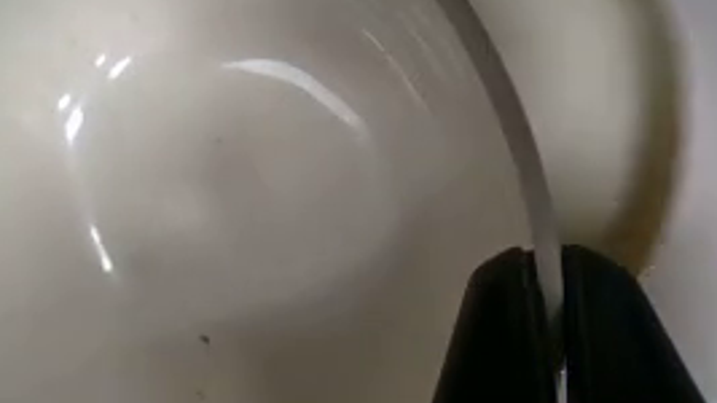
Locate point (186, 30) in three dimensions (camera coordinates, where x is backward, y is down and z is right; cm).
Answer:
(-18.5, -3.3, -3.3)

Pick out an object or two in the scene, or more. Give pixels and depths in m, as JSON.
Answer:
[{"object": "bowl", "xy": [114, 218], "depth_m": 0.196}]

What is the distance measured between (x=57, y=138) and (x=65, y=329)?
39mm

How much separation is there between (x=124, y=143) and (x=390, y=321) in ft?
0.222

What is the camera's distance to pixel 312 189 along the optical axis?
184 mm

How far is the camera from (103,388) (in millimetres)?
190

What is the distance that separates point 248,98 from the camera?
7.36 inches

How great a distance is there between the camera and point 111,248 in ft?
0.644

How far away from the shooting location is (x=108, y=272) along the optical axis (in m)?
0.196

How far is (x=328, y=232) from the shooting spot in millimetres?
184

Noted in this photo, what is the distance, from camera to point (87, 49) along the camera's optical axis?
189 millimetres

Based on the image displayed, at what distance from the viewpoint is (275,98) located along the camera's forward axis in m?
0.185

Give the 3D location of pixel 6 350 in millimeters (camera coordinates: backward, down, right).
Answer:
(-187, 31, -70)
